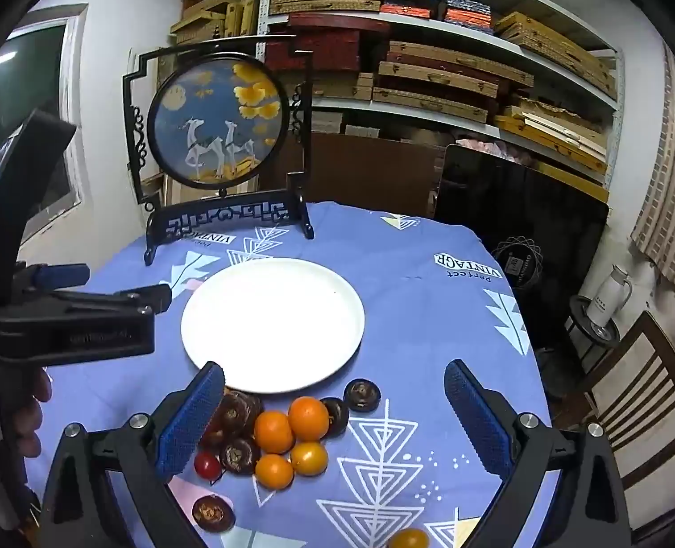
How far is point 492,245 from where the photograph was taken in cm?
113.4

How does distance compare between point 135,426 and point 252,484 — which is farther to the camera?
point 252,484

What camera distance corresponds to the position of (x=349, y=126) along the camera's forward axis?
45.88 inches

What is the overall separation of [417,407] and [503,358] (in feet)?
0.531

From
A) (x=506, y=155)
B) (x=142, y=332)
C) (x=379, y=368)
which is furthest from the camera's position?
(x=506, y=155)

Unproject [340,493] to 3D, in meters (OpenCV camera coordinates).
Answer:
(0.003, 0.211, 0.202)

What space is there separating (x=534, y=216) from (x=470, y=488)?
122.1 centimetres

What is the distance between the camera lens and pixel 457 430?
0.847 ft

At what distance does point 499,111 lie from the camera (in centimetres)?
99.8

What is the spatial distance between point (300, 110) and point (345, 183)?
0.737 m

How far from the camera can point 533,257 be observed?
1.085m

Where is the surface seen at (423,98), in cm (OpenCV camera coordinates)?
(37.5, -77.0, 98.1)

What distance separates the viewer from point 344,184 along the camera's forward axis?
123.6 centimetres

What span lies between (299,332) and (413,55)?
1.252 m

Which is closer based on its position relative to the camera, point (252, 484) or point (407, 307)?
point (252, 484)

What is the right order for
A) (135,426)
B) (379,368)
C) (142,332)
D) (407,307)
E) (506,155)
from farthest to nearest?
(506,155)
(407,307)
(379,368)
(142,332)
(135,426)

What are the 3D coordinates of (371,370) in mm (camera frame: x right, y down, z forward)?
(43, 122, 332)

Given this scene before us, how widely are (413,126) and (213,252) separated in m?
1.078

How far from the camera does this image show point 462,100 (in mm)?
955

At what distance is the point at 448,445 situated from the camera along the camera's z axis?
9.63 inches

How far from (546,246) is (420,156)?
0.752 metres

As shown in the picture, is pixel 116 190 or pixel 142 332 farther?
pixel 116 190

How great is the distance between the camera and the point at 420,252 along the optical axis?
57.2 centimetres
